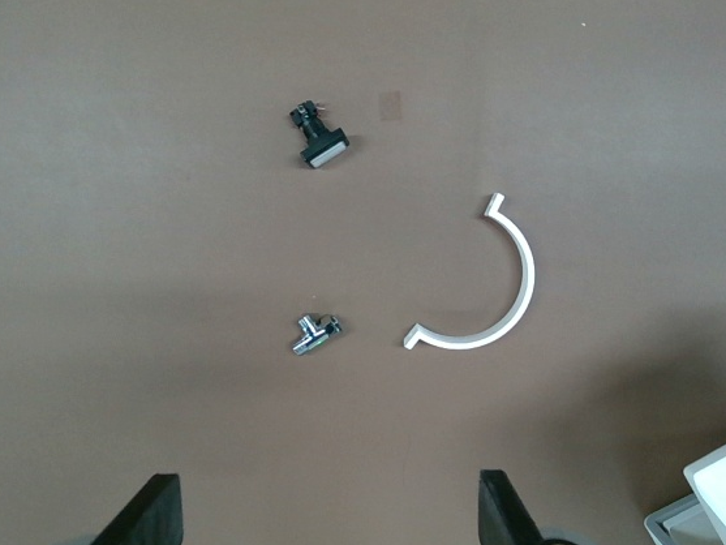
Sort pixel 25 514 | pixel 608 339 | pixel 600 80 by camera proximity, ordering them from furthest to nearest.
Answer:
pixel 25 514 → pixel 608 339 → pixel 600 80

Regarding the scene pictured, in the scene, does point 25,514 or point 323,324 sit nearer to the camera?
point 323,324

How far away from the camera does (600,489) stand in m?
0.59

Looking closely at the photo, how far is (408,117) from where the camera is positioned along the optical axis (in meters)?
0.55

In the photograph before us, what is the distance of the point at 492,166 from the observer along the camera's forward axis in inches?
21.58

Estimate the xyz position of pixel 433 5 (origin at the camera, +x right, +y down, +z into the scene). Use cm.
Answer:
(7.3, -27.5, 53.0)

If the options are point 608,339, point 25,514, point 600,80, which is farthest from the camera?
point 25,514

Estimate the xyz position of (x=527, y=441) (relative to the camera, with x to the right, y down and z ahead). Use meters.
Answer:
(0.194, 0.199, 0.586)

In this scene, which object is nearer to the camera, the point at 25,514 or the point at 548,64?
the point at 548,64

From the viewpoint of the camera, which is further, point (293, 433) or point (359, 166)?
point (293, 433)

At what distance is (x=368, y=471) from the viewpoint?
598 mm

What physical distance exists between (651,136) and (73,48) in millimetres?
625

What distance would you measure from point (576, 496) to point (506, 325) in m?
0.24

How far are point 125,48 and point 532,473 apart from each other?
0.66 m

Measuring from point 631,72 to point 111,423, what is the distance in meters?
0.71

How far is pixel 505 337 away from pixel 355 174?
0.25m

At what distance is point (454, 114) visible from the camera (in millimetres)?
543

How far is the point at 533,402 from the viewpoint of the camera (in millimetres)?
580

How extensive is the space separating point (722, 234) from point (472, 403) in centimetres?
33.1

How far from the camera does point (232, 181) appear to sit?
56.0 cm

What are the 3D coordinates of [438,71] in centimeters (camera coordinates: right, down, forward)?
(7.9, -21.1, 53.8)

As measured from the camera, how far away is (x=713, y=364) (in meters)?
0.57

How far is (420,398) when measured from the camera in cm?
58.4
